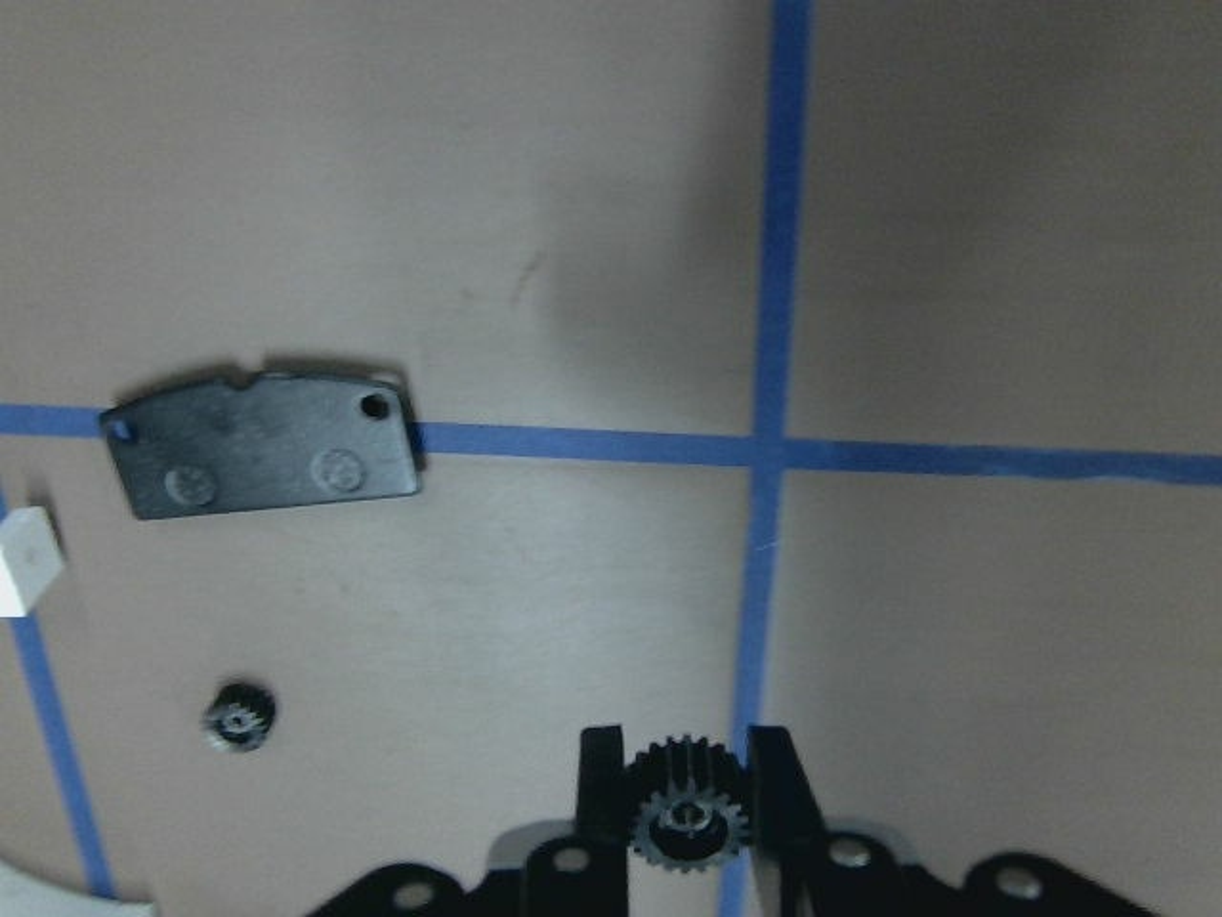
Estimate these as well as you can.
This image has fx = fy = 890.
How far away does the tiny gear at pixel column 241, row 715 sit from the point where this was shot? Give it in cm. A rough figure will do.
30 centimetres

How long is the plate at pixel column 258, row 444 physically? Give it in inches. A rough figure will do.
3 inches

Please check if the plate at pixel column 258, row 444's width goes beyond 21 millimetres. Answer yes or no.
yes

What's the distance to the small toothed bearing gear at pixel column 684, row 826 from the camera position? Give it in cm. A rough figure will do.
15 centimetres

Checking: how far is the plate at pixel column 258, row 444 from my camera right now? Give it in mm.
256 millimetres

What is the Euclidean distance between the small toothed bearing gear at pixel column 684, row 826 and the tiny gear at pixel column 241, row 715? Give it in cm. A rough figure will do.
20 centimetres

